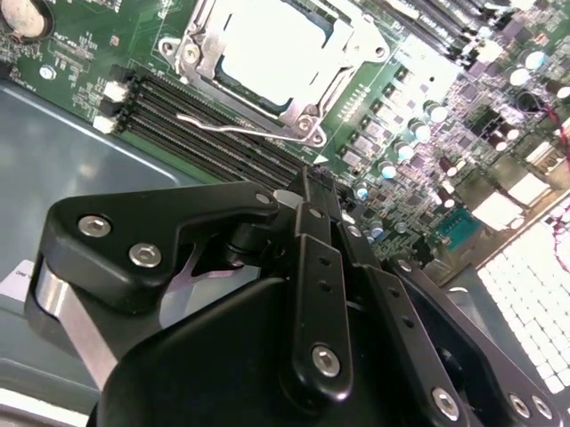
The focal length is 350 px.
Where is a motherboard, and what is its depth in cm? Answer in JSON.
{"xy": [428, 102], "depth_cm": 19.1}
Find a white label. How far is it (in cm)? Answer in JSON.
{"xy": [14, 286], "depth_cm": 11.9}
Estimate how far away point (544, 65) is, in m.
0.179
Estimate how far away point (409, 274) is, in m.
0.114
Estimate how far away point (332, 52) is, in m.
0.174
